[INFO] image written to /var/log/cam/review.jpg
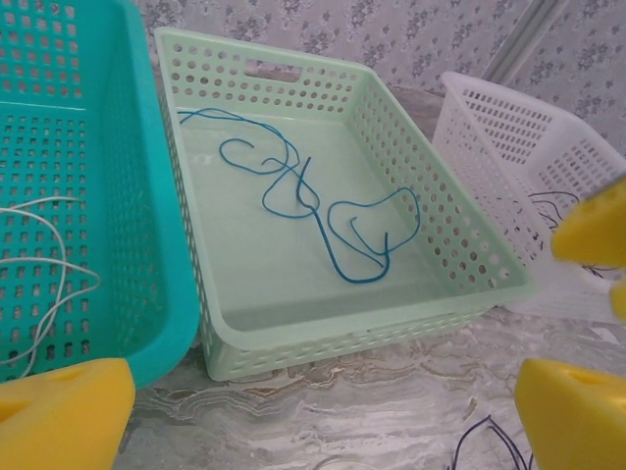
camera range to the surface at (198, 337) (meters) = 0.27
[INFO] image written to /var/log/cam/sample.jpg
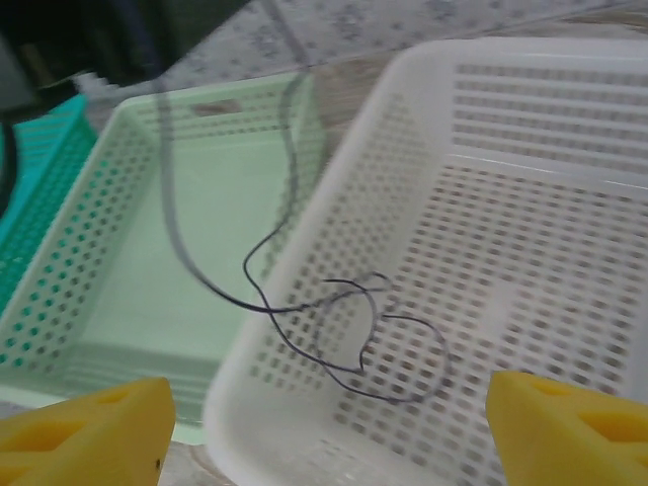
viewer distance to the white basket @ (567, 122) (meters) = 0.31
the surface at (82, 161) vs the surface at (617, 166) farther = surface at (82, 161)
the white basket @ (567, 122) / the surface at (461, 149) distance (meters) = 0.09
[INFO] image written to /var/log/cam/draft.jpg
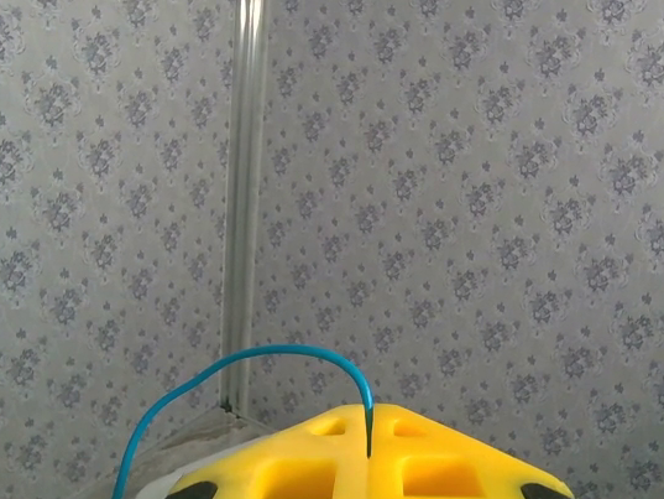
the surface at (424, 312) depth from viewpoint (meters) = 0.76
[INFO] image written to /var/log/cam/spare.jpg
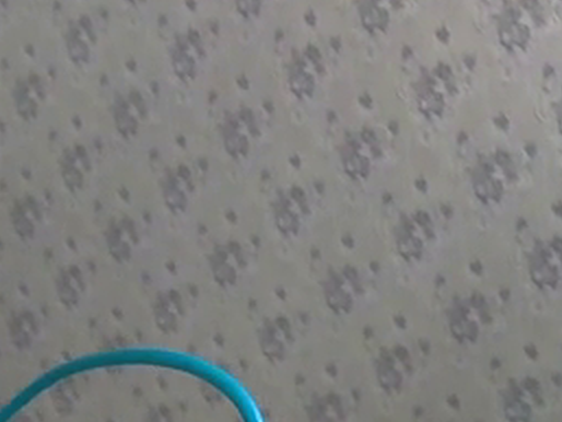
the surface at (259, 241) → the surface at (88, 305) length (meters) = 0.21
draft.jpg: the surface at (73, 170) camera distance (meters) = 0.63
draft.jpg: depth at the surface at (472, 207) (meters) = 0.68
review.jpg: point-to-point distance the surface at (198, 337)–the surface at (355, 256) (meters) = 0.16
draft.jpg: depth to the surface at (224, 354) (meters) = 0.97
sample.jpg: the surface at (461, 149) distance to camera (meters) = 0.37
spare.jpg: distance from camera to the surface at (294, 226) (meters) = 0.80
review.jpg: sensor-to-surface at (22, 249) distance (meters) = 0.26
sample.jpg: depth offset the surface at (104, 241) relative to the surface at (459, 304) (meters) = 0.13
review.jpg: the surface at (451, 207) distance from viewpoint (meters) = 0.37
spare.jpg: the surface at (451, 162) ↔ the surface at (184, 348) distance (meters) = 0.33
